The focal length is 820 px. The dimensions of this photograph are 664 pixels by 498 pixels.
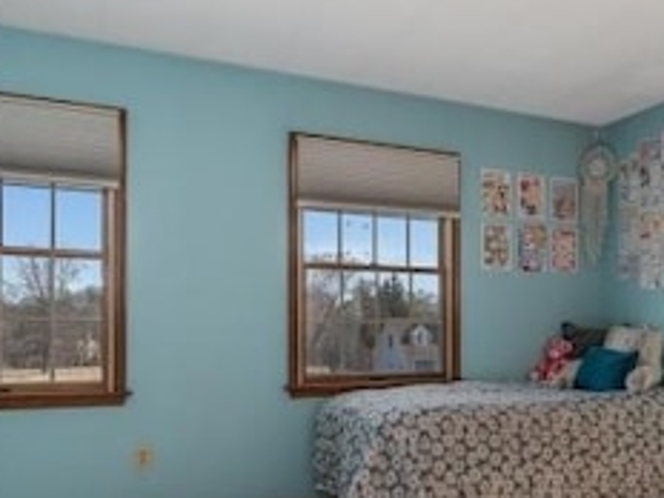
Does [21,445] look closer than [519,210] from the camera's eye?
Yes

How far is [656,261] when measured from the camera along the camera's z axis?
4757 mm

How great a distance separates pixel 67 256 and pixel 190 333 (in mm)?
679

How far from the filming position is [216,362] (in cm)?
462

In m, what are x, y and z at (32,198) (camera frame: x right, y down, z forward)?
(-1.37, -0.21, 4.58)

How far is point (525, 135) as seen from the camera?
5.27 metres

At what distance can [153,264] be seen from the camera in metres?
4.58

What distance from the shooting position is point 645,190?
16.2ft

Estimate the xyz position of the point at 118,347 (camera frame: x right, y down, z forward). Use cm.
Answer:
(-100, 52, 450)

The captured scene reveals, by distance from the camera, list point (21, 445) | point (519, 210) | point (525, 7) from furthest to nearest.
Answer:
point (519, 210) > point (21, 445) > point (525, 7)

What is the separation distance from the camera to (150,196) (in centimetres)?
462

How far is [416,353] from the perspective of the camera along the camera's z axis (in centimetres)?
502

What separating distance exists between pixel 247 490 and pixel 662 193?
9.74ft

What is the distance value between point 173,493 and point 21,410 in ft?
2.63

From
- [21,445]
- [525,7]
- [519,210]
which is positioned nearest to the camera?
[525,7]

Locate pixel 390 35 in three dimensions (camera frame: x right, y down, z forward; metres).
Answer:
(0.32, -1.01, 4.11)

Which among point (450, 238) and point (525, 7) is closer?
point (525, 7)

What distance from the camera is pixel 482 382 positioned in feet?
16.2

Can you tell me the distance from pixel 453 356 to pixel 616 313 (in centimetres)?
115

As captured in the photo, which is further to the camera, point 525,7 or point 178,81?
point 178,81

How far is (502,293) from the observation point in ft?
16.8

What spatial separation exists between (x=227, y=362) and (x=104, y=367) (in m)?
0.58

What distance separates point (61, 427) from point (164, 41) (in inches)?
77.0
